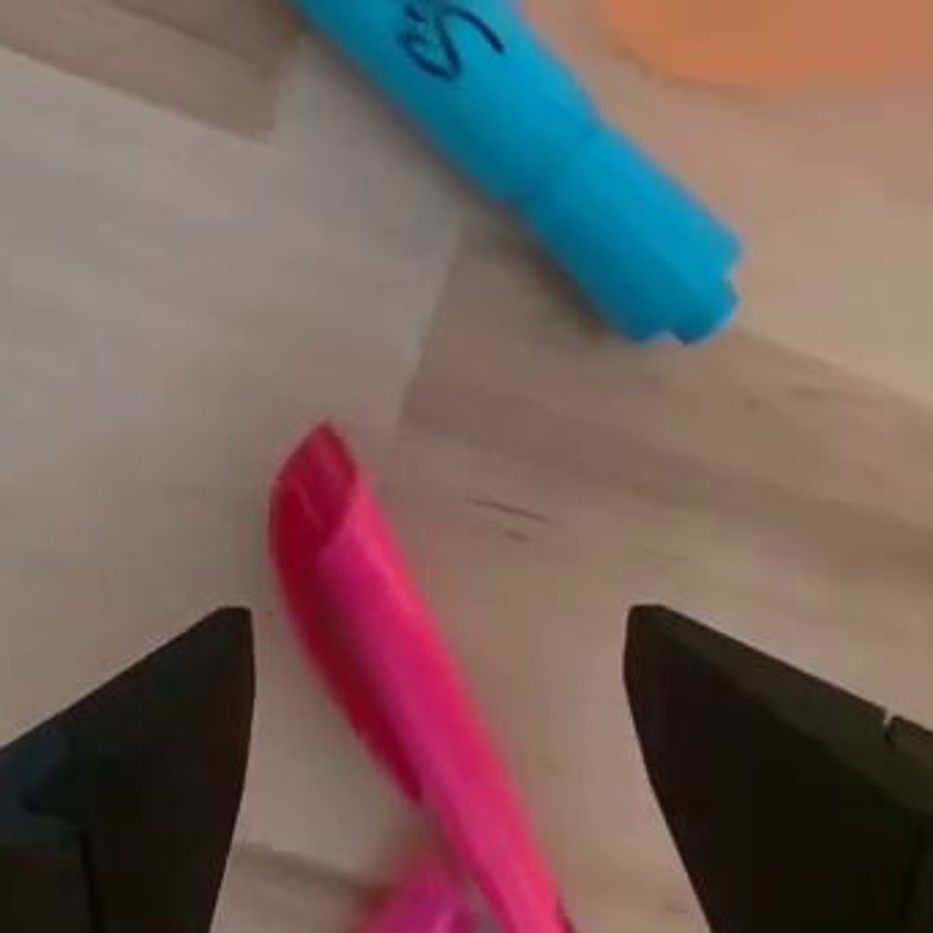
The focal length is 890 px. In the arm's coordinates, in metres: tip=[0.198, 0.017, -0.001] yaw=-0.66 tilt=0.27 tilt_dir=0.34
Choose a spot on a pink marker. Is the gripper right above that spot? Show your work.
Pink marker: pixel (369, 637)
Spot straight below the gripper: (438, 639)
Offset right in the image: about -0.009 m
Offset up in the image: about 0.000 m
Image right, in the arm's axes = (cos(yaw), sin(yaw)) = (cos(-0.66), sin(-0.66)) = (0.790, -0.613)
Image up, in the arm's axes = (-sin(yaw), cos(yaw)) = (0.613, 0.790)
Move = offset right * image right + offset up * image up = -0.009 * (0.790, -0.613) + 0.000 * (0.613, 0.790) = (-0.007, 0.006) m
Target = tip + move = (0.198, 0.017) + (-0.007, 0.006) = (0.191, 0.023) m
Length of the move = sqrt((-0.007)^2 + 0.006^2) = 0.009 m
Lined up (within 0.02 m)? 0.009 < 0.02, so yes
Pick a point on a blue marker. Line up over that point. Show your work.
Blue marker: pixel (448, 53)
Spot straight below the gripper: (438, 639)
Offset right in the image: about 0.000 m
Offset up in the image: about 0.071 m
Image right, in the arm's axes = (cos(yaw), sin(yaw)) = (cos(-0.66), sin(-0.66)) = (0.790, -0.613)
Image up, in the arm's axes = (-sin(yaw), cos(yaw)) = (0.613, 0.790)
Move = offset right * image right + offset up * image up = 0.000 * (0.790, -0.613) + 0.071 * (0.613, 0.790) = (0.044, 0.056) m
Target = tip + move = (0.198, 0.017) + (0.044, 0.056) = (0.242, 0.073) m
Length of the move = sqrt(0.044^2 + 0.056^2) = 0.071 m
Already lined up (within 0.02 m)? 0.071 >= 0.02, so no
